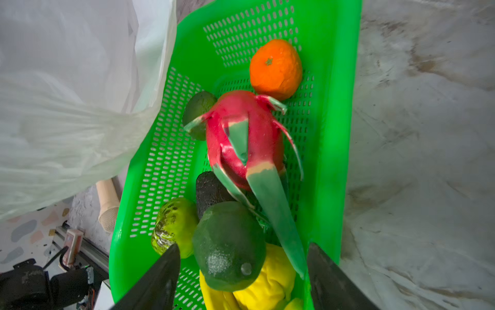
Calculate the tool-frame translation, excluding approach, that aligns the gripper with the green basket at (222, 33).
left: 3 cm and up: 12 cm
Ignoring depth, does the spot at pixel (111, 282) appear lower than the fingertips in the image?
yes
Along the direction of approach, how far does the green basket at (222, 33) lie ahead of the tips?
23 cm
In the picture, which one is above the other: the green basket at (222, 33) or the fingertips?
the green basket at (222, 33)
